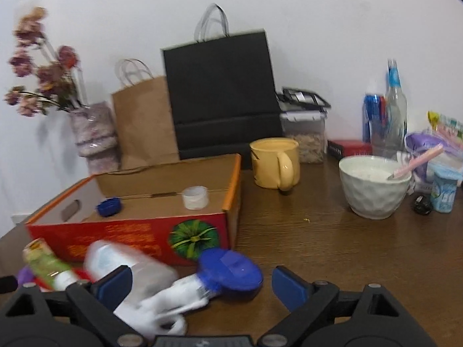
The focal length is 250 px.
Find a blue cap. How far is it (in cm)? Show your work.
Location: (227, 269)
Opposite edges: (198, 270), (260, 270)
Span in pixels = 260 - 198 = 62 px
True span ≈ 6.0 cm
Distance = focal length * true span / span in pixels = 250 * 6.0 / 62 = 24.2 cm
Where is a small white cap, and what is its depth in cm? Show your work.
Location: (194, 196)
Opposite edges: (182, 199), (208, 196)
Span in pixels = sqrt((208 - 182)^2 + (199 - 196)^2) = 26 px
True span ≈ 4.4 cm
Distance = focal length * true span / span in pixels = 250 * 4.4 / 26 = 42.3 cm
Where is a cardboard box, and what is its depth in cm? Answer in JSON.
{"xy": [154, 222], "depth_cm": 27.0}
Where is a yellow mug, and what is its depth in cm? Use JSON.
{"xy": [275, 156], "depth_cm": 41.5}
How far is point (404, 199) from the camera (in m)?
0.321
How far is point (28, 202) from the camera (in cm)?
102.6
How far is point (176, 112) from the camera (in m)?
0.558
